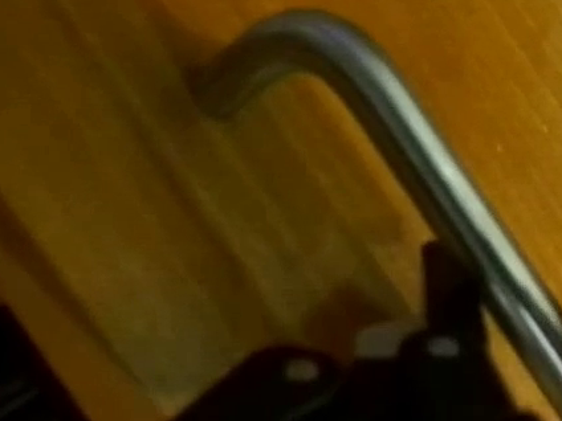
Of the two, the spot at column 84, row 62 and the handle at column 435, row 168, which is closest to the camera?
The handle at column 435, row 168.

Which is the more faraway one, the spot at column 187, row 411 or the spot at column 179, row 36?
The spot at column 179, row 36.

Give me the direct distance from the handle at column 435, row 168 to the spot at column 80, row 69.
Roughly 7.7 cm.

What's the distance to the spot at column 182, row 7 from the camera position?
Roughly 21.1 cm.

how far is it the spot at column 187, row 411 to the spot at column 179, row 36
Roughly 11.4 cm.

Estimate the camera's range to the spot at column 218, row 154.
Roughly 20.3 cm.

